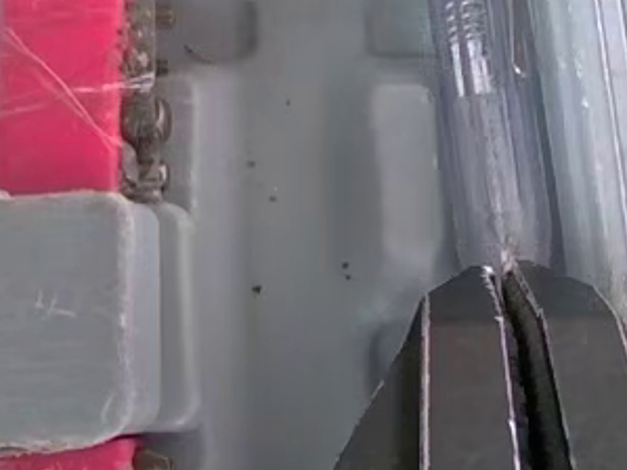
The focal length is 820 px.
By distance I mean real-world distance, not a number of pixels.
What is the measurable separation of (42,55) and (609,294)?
0.258 feet

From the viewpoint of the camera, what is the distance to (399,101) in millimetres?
113

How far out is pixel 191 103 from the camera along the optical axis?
118 mm

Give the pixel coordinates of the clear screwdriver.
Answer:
[483, 97]

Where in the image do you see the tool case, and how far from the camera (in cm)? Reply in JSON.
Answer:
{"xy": [296, 118], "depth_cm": 11.9}

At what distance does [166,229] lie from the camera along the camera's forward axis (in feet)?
0.353

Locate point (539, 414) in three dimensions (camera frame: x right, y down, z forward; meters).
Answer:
(0.019, 0.015, 0.066)

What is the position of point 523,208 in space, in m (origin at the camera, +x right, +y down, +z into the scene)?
(0.028, -0.004, 0.106)

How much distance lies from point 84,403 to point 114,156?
0.031 metres

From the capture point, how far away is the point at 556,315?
0.263 ft

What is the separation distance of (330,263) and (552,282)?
3.4 cm

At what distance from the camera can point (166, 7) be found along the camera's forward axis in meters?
0.118

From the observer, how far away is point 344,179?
11.6cm

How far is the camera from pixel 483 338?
7.4 cm

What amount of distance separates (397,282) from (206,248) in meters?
0.026

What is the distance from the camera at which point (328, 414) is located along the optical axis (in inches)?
4.29
